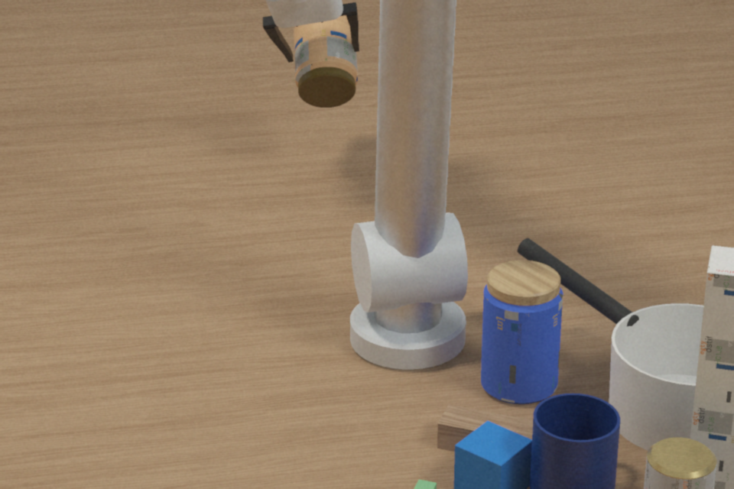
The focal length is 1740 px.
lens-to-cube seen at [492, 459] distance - 1.8 meters
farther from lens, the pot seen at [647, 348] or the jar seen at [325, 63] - the jar
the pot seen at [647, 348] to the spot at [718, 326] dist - 0.3 meters
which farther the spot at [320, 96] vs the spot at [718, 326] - the spot at [320, 96]
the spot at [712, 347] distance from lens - 1.7 meters
